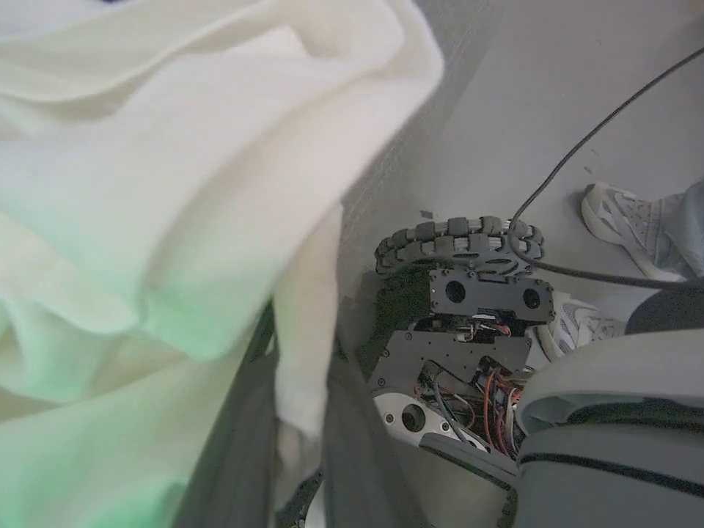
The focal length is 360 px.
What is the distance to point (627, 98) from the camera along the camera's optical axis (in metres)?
0.948

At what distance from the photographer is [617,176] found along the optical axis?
0.875m

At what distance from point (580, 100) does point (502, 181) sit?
1.157ft

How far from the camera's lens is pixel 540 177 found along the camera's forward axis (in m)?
0.788

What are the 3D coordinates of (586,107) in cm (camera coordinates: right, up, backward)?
(54.6, 36.7, -88.7)

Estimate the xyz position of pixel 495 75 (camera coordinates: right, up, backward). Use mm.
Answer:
(308, 408, -807)

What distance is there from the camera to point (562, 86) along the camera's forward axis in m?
0.874

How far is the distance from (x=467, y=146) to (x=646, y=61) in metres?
0.713

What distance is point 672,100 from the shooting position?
102.4 cm

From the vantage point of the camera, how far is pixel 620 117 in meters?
0.926

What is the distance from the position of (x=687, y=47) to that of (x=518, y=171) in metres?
0.890

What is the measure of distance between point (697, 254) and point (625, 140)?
1.192ft

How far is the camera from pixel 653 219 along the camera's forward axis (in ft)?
2.485

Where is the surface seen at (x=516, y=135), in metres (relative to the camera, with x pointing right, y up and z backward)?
(0.341, 0.269, -0.788)

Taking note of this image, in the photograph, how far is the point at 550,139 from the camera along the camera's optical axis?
2.693 ft

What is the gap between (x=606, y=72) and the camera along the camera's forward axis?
944 mm

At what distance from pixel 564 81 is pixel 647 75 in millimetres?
329
